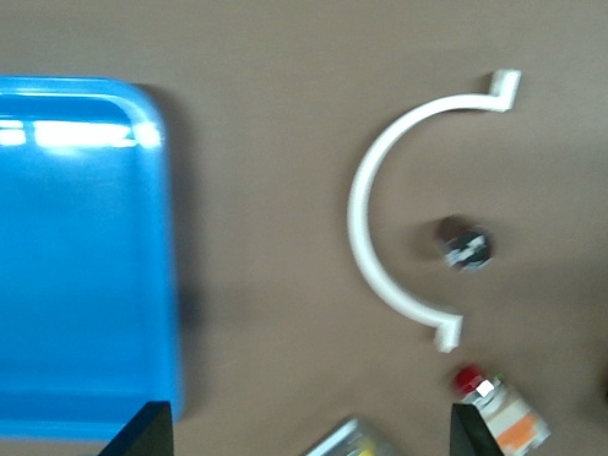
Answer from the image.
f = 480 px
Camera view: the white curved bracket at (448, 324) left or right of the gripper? The white curved bracket at (448, 324)? right.
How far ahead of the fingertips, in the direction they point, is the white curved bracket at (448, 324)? About 18.1 cm, forward only.
